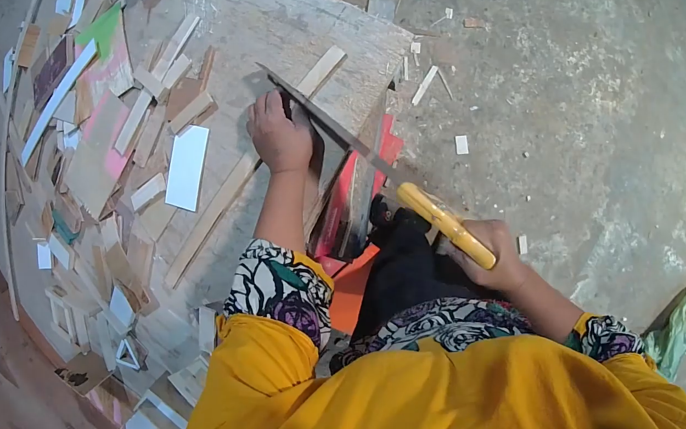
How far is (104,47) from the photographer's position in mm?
499

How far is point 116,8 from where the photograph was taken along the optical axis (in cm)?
49.0

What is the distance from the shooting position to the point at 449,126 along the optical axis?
3.705ft

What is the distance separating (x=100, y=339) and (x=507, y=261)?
2.702ft

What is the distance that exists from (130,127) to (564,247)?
1432 mm

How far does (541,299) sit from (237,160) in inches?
18.33

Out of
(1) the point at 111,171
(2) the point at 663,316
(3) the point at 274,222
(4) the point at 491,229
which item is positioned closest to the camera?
(4) the point at 491,229

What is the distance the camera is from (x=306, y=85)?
46.2 centimetres

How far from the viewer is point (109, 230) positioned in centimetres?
55.3

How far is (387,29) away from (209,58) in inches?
11.16

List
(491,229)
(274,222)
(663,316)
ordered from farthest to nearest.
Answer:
(663,316)
(274,222)
(491,229)

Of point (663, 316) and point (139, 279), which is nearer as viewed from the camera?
point (139, 279)

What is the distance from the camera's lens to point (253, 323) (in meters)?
0.332

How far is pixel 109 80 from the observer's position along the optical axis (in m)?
0.505

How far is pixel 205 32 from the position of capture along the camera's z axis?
47.7 centimetres

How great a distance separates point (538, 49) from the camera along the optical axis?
0.983 m

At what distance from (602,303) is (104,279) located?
1.738 meters

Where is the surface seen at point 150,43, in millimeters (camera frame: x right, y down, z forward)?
(-364, -311, 494)

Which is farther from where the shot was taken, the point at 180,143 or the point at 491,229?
the point at 180,143

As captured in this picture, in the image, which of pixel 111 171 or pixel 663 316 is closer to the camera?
pixel 111 171

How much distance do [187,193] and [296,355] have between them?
340 mm

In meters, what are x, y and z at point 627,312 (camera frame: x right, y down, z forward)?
(1.336, 0.487, 1.125)

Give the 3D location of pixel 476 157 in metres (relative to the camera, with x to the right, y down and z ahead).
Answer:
(0.475, -0.202, 1.125)
